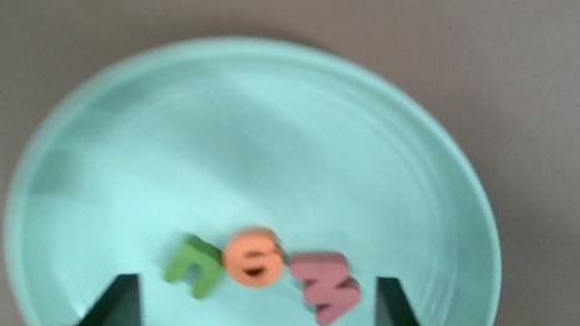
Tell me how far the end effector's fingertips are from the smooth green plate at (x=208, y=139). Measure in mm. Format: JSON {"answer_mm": 65}
